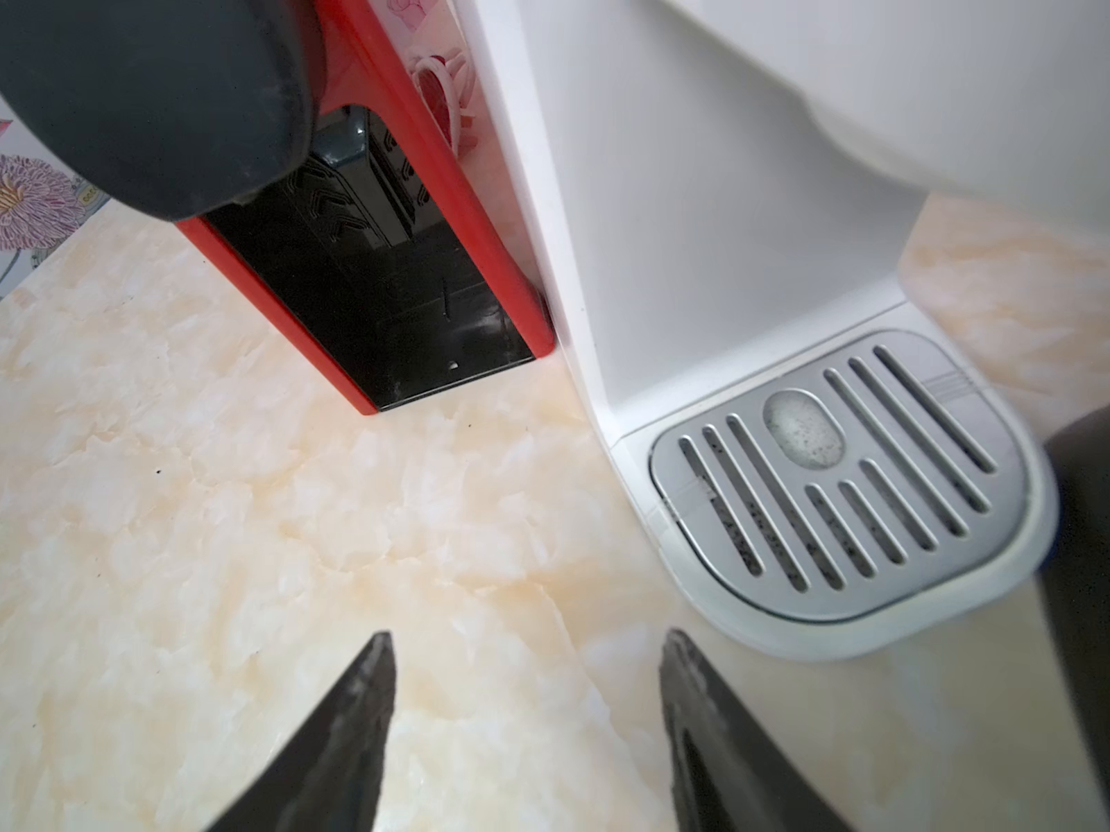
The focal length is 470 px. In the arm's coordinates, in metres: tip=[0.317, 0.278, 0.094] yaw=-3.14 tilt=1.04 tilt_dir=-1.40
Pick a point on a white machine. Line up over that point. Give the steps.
White machine: pixel (840, 483)
Spot straight below the gripper: (594, 683)
Error right in the picture ≈ 0.086 m
Error up in the picture ≈ 0.050 m
Picture right, in the arm's axes = (cos(yaw), sin(yaw)) = (cos(-3.14), sin(-3.14)) = (-1.000, -0.002)
Picture up, in the arm's axes = (-sin(yaw), cos(yaw)) = (0.002, -1.000)
Move = error right * picture right + error up * picture up = 0.086 * (-1.000, -0.002) + 0.050 * (0.002, -1.000) = (-0.086, -0.050) m
Goal = tip + move = (0.317, 0.278) + (-0.086, -0.050) = (0.231, 0.228) m
Length of the move = sqrt((-0.086)^2 + (-0.050)^2) = 0.099 m
Already lined up (within 0.02 m)? 0.099 >= 0.02, so no
